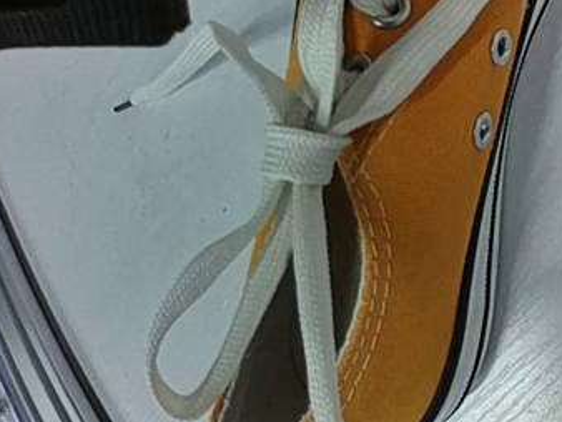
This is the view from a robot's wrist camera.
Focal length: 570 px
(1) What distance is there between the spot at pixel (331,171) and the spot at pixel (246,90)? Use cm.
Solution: 12 centimeters.
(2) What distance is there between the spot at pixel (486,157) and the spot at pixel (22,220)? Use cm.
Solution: 30 centimeters.
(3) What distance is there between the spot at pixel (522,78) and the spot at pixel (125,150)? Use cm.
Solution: 18 centimeters.
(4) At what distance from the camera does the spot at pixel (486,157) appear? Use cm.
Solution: 13 centimeters.
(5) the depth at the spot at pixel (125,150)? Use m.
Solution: 0.27 meters.
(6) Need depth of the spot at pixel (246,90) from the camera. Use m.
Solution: 0.22 meters.
